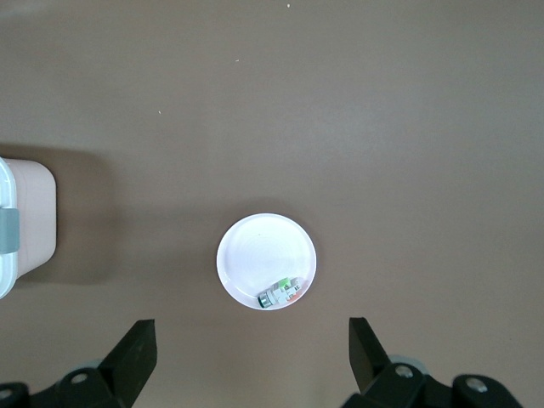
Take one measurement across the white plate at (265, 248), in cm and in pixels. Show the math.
Real span ~ 18.4 cm
Edge pixels: (217, 261), (315, 261)
Span in the image = 315 - 217 = 98 px
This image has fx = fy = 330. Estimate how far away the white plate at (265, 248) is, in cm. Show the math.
Depth = focal length * real span / span in the image = 330 * 18.4 / 98 = 62.0 cm
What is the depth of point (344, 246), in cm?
62.1
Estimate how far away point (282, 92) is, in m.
0.588
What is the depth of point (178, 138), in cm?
60.1
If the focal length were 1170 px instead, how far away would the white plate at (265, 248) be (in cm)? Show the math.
Depth = focal length * real span / span in the image = 1170 * 18.4 / 98 = 219.7 cm
